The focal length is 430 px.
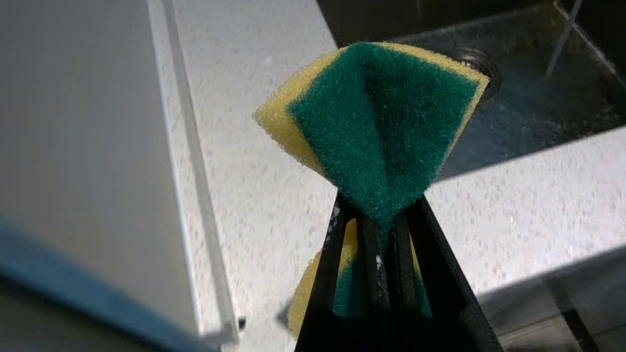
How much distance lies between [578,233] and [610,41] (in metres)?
0.54

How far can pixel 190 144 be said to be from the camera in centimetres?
35.2

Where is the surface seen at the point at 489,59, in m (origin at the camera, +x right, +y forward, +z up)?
(0.307, 0.735, 0.201)

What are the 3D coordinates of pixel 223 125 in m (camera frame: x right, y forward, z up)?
(-0.081, 0.403, 0.045)

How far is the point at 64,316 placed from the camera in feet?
0.66

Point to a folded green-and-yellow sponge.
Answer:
(373, 117)

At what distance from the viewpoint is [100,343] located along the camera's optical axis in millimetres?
226

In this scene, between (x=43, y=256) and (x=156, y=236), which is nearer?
(x=43, y=256)

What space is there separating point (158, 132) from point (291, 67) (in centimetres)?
16.8

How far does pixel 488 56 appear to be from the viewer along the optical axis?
74.0 cm

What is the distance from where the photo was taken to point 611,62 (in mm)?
696

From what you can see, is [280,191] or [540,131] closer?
[280,191]

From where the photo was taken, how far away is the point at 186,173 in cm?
32.8

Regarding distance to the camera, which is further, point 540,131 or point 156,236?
point 540,131

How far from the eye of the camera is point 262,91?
0.42 meters

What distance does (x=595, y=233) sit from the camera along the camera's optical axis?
0.32m

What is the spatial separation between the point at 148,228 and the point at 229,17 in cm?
31.4

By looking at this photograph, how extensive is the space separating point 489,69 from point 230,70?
485 millimetres
